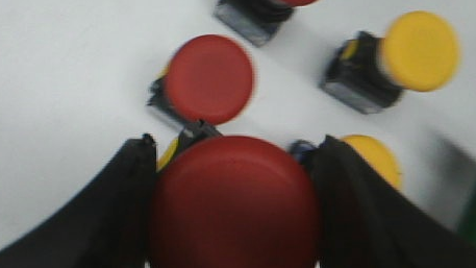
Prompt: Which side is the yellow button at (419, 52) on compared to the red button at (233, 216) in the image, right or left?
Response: right

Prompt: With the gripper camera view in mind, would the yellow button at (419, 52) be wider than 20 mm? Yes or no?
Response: yes

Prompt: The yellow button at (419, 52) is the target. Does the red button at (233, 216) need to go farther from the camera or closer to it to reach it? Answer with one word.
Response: farther

